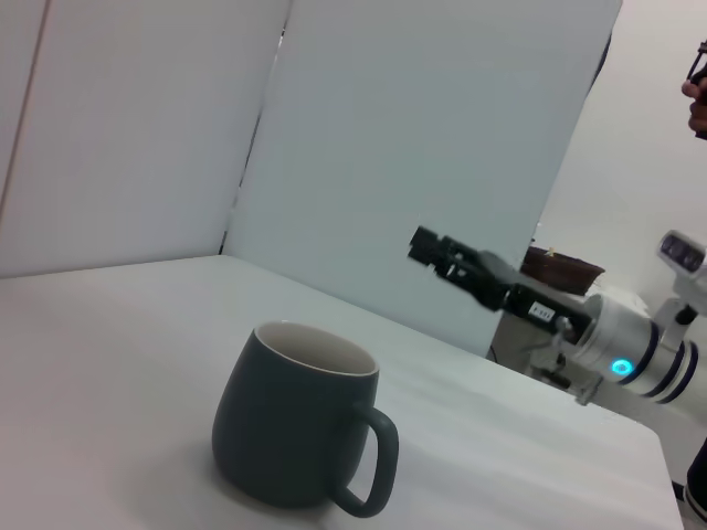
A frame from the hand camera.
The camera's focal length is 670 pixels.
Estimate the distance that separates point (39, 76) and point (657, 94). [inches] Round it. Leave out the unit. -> 75
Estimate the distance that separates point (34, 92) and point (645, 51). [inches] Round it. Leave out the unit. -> 75
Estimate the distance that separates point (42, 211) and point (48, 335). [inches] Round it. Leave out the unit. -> 6
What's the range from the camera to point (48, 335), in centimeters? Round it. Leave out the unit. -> 52
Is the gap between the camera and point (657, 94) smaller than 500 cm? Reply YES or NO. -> YES
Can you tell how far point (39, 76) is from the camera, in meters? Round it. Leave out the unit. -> 0.56
